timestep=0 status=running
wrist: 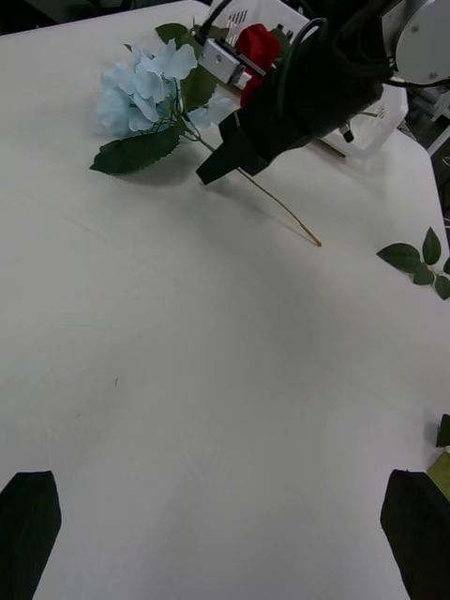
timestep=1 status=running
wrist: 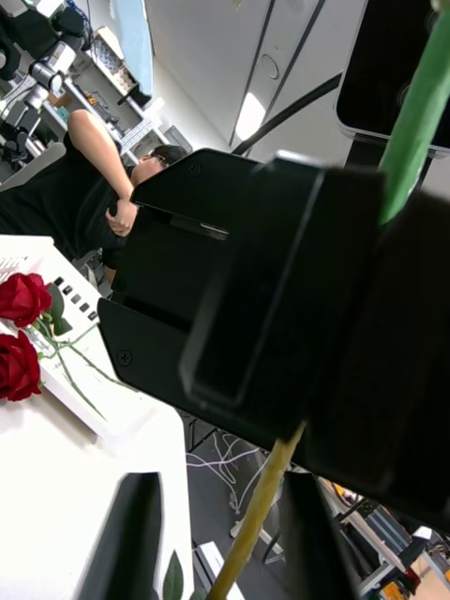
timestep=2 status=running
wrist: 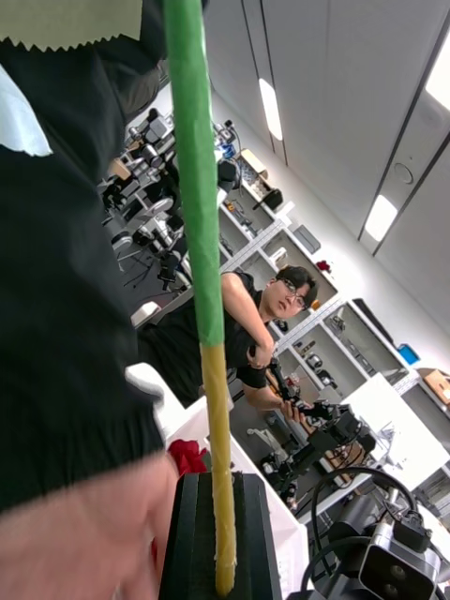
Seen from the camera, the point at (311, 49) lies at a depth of 3.21 meters.
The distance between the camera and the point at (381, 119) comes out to 3.10 meters.
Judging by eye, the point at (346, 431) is 1.03 meters from the camera.
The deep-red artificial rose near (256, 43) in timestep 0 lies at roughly 0.65 meters from the camera.
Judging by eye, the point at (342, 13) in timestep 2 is 2.64 meters from the camera.
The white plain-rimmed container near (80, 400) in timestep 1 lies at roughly 0.56 meters from the camera.
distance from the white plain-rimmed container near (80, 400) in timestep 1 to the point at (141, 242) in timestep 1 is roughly 0.52 meters
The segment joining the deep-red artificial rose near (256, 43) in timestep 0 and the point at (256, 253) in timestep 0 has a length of 0.47 meters.
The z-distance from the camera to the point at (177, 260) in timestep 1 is 0.10 meters.
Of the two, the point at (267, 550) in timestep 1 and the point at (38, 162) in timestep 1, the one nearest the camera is the point at (38, 162) in timestep 1.
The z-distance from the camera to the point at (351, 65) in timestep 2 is 2.94 meters.
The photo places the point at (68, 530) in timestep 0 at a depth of 0.20 meters.
